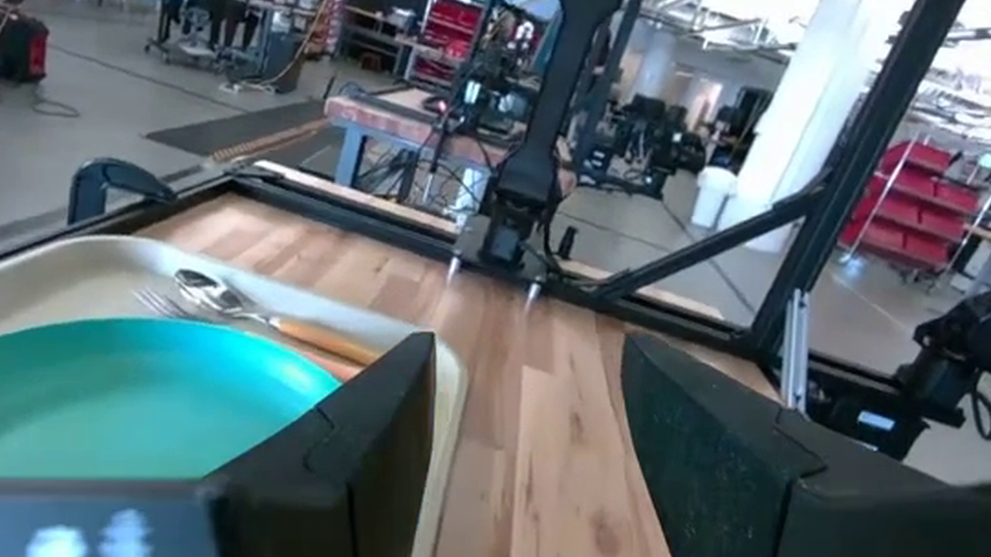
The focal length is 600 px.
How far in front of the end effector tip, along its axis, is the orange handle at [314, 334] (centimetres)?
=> 34.9 centimetres
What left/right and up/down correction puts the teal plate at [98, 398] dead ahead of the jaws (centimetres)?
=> left 24.4 centimetres, then down 14.6 centimetres
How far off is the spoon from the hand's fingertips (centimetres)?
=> 44.3 centimetres
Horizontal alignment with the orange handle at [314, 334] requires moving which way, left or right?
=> left
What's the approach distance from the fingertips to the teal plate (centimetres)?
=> 20.8 centimetres
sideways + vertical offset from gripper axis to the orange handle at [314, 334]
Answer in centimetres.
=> left 15.3 centimetres, then down 17.5 centimetres
